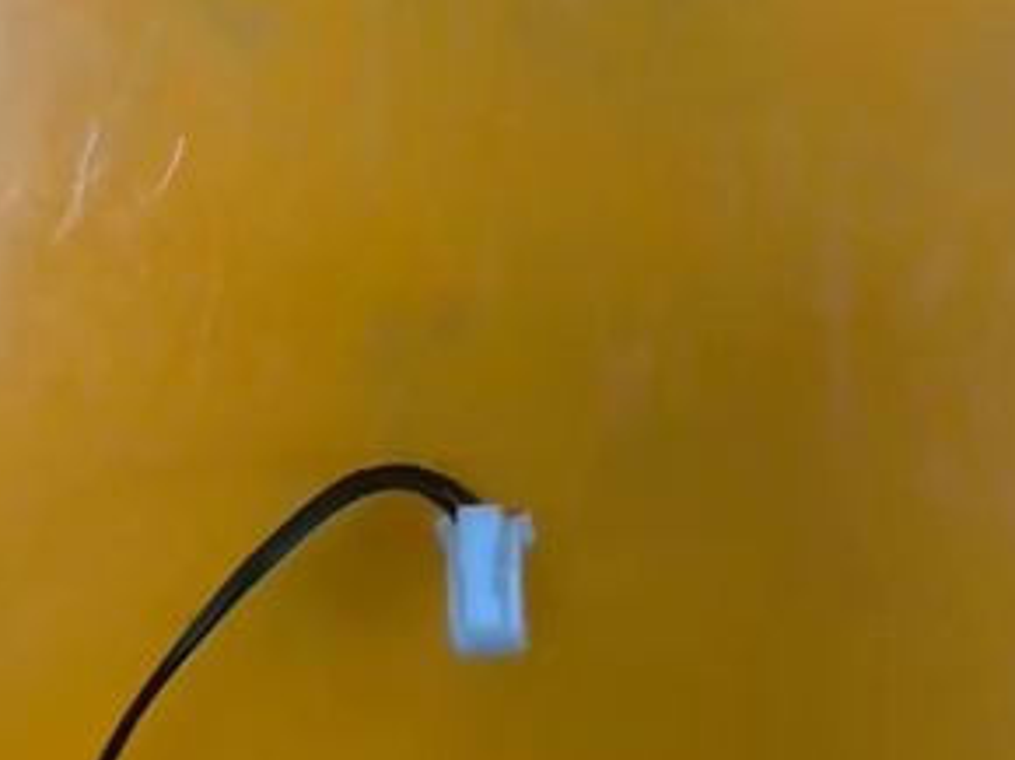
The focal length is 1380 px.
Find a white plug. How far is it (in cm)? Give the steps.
Location: (484, 572)
Edges: (486, 506), (486, 656)
Size in the image = 656 - 506 = 150 px
True size: about 1.0 cm
Distance from the camera = focal length * true size / size in the image = 1380 * 1.0 / 150 = 9.2 cm
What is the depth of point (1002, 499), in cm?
9.4
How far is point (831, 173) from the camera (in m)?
0.087
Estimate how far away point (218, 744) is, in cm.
9.2
